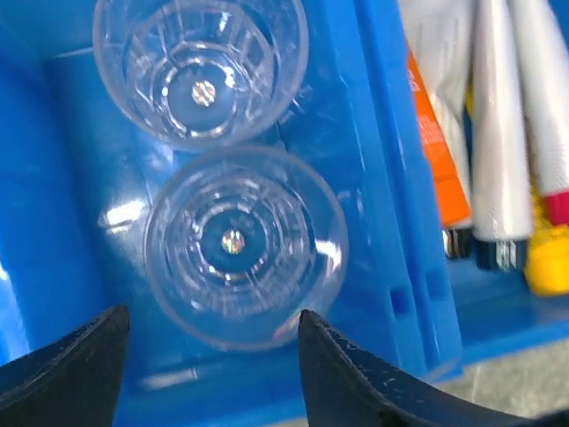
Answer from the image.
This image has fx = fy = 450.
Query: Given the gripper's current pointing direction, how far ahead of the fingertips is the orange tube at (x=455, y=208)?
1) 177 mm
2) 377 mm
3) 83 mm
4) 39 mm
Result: 3
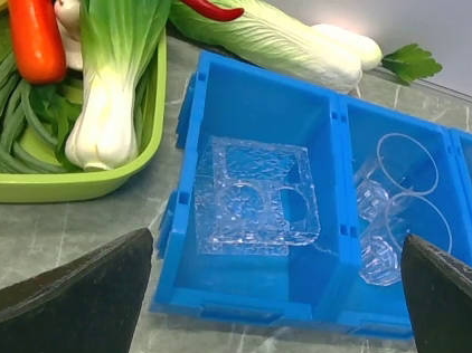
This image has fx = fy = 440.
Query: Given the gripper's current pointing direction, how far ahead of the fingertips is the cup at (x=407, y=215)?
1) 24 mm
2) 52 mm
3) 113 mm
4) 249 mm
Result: 4
